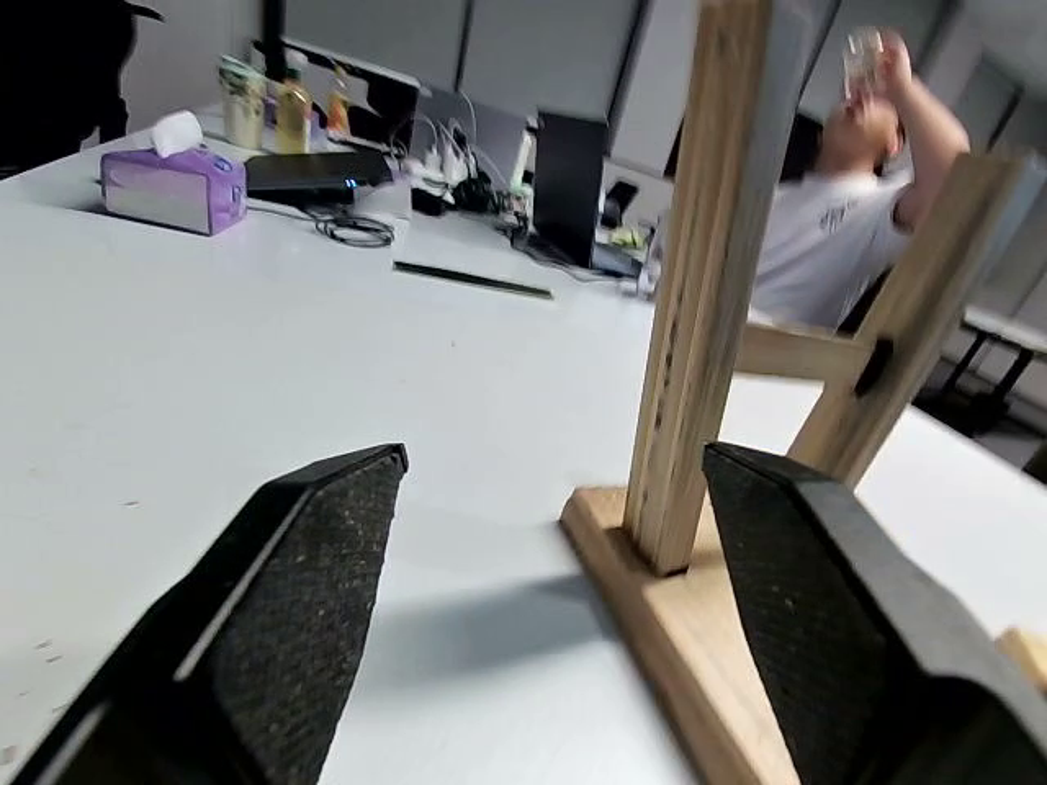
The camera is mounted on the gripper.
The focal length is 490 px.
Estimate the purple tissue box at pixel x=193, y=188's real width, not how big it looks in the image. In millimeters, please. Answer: 67 millimeters
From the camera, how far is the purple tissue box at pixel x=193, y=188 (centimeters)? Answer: 48.2 centimeters
